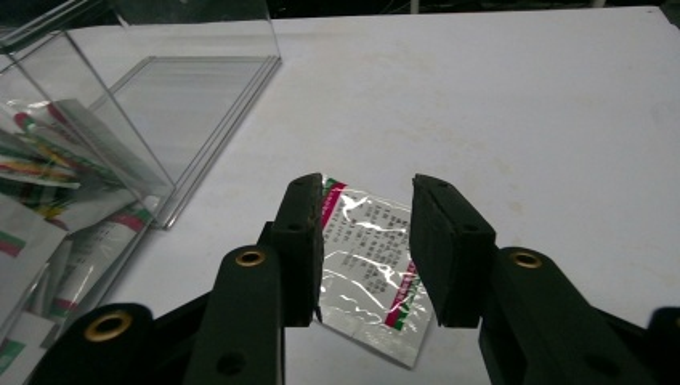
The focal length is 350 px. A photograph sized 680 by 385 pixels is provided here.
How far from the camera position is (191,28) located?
30.9 centimetres

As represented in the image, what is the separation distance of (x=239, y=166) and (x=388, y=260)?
11.8 cm

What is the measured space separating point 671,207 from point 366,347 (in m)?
0.16

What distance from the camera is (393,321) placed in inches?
5.90

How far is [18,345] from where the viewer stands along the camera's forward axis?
13.6 centimetres

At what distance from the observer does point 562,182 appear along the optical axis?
0.614 ft

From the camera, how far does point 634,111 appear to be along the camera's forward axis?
0.21 m

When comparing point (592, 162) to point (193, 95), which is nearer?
point (592, 162)

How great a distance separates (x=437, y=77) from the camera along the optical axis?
0.27 m

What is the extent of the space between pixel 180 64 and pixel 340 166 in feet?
0.70

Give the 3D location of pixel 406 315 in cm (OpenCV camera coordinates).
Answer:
(3.0, 5.3, 15.1)

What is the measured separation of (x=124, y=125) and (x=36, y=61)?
0.04 meters

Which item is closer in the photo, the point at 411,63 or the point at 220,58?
the point at 411,63

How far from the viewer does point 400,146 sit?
22.1cm

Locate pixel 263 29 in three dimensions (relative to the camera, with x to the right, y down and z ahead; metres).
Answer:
(-0.061, -0.134, 0.283)

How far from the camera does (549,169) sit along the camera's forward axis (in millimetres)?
194

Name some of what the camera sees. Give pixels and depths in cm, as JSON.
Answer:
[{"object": "single sachet", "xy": [366, 260], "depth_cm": 17.2}, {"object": "white bench", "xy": [522, 121], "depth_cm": 22.2}]

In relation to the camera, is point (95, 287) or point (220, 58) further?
point (220, 58)
